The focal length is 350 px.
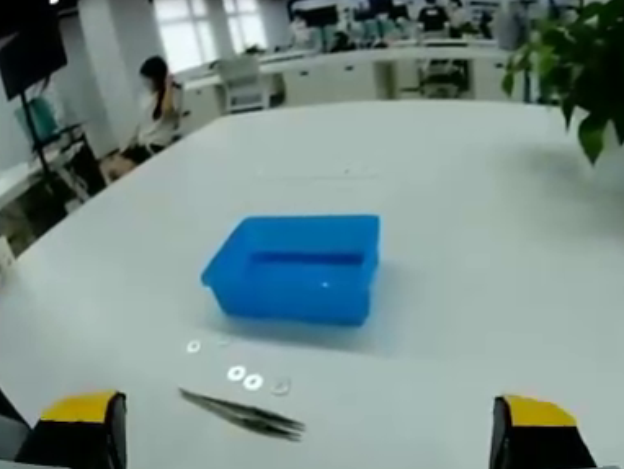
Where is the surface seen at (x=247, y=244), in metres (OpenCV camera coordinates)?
(-0.080, 0.012, 0.422)

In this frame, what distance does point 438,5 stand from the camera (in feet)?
13.364

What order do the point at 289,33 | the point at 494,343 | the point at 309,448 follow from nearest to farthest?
1. the point at 309,448
2. the point at 494,343
3. the point at 289,33

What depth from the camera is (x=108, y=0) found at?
2.826 metres

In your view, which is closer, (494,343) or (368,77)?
(494,343)

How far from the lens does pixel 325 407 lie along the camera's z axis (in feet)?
0.826

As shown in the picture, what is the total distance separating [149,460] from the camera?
21.9cm

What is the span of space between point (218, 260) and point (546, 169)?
0.566 m

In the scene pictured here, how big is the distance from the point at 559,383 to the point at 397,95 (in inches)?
134.27

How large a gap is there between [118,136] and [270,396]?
459.7 cm

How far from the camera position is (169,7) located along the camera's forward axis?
4391 millimetres

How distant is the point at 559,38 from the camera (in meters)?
0.376

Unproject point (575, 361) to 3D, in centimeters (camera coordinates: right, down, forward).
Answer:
(23.2, 11.2, 22.3)

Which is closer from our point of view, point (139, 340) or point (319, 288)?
point (319, 288)

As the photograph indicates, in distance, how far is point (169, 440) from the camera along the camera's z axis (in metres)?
0.237

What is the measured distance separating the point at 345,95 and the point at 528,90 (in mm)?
1457

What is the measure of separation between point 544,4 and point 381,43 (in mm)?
2695

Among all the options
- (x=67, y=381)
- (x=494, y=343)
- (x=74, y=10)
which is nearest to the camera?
(x=494, y=343)

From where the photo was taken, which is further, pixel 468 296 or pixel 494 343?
pixel 468 296

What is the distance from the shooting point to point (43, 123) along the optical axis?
1.372 metres

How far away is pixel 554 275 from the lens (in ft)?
1.028

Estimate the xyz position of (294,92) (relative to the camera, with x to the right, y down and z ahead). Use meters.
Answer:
(-0.142, -1.203, 2.755)

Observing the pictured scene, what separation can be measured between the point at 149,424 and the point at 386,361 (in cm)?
21.8
